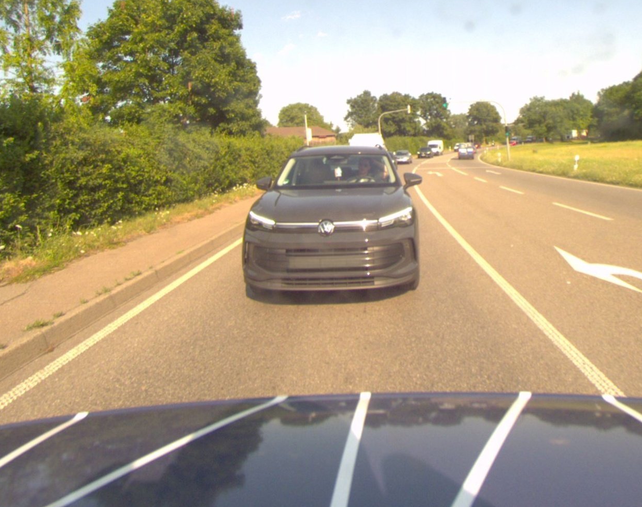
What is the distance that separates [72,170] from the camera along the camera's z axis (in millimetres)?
8553

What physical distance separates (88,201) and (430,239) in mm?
6214

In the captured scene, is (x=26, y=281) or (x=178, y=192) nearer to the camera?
(x=26, y=281)

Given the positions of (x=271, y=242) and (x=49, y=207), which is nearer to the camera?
(x=271, y=242)

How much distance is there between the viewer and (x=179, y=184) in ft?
41.8

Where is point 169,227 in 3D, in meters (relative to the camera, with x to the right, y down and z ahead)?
(-3.14, -0.61, 10.38)

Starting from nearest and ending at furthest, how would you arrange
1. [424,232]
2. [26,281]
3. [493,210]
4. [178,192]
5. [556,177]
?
[26,281] → [424,232] → [493,210] → [178,192] → [556,177]

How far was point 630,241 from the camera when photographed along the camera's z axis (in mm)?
7528

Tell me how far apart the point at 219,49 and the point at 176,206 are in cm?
1158

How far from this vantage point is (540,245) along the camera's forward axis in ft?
25.1

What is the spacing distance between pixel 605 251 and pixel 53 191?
28.7 ft

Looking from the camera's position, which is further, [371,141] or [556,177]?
[556,177]

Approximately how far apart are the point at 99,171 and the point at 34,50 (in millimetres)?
8280

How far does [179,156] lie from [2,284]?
23.9 ft

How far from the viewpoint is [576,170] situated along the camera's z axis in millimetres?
21411

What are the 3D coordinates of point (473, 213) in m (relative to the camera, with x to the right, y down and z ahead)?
(3.87, -1.00, 11.61)

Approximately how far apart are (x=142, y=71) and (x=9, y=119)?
13.9 m

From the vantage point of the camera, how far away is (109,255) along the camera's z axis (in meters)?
7.91

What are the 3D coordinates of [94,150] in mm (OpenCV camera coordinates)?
(-4066, -1908, 8780)

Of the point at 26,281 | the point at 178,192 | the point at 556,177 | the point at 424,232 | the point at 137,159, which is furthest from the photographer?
the point at 556,177

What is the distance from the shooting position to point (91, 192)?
28.9ft

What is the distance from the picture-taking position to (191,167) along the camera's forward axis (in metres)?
14.5

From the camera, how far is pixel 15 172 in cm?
728
